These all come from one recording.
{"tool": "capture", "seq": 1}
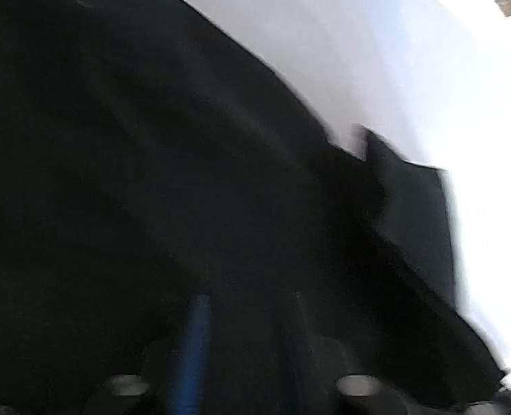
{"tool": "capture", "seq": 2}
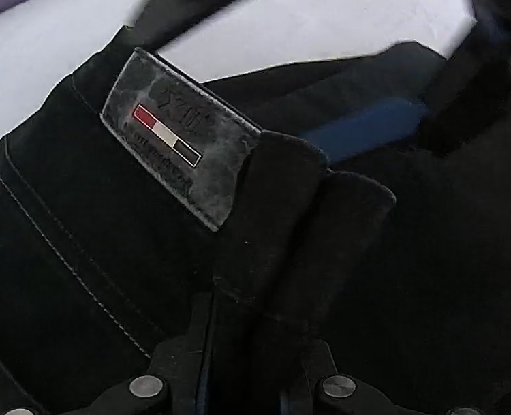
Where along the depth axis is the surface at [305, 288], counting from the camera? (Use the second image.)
0.08 m
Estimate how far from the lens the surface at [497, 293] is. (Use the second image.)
0.13 m
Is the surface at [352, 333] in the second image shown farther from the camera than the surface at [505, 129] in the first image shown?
no
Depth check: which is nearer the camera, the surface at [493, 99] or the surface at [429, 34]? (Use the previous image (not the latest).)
the surface at [493, 99]
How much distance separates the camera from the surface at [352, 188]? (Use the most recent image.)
0.08 m
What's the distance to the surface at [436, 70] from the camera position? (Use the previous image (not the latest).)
1.34 m
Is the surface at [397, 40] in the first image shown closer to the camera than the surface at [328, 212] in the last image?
no
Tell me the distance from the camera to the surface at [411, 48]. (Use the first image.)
1.42 m
